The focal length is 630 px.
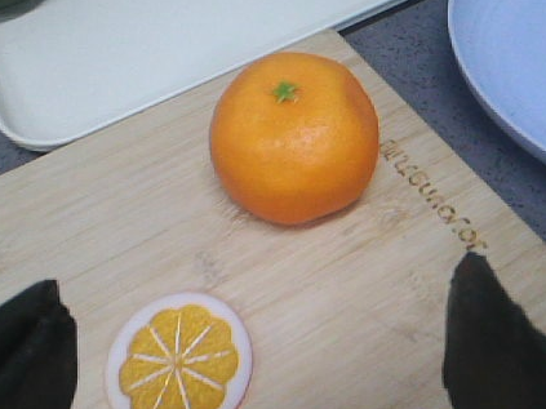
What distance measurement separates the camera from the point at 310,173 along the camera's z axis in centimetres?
25.5

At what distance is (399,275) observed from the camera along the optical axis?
10.67 inches

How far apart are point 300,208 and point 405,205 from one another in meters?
0.055

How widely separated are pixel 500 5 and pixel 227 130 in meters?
0.202

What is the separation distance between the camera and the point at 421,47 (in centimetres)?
36.8

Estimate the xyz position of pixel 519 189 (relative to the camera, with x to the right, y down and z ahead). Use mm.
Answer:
(119, -8, 306)

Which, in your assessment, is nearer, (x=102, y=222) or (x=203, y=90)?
(x=102, y=222)

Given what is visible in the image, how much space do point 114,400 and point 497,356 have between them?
183mm

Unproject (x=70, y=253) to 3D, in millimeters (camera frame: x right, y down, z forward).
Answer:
(-91, 22, 286)

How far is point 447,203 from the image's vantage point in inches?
11.34

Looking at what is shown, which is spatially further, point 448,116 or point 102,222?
point 448,116

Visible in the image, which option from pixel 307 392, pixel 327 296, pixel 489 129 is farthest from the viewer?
pixel 489 129

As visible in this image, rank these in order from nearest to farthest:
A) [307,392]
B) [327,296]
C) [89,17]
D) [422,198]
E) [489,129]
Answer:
[307,392]
[327,296]
[422,198]
[489,129]
[89,17]

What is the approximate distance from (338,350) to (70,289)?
0.387 ft

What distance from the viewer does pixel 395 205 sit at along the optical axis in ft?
0.952

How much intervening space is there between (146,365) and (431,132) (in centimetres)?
17.2

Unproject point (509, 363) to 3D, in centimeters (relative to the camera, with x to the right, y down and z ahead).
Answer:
(3.4, 2.3, 9.3)

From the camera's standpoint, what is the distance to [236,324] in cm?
26.0

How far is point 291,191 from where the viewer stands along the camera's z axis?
0.258m

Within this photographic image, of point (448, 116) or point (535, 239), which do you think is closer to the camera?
point (535, 239)

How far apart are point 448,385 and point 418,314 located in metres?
0.152

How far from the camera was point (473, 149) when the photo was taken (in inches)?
12.68

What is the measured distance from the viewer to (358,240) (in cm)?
28.2
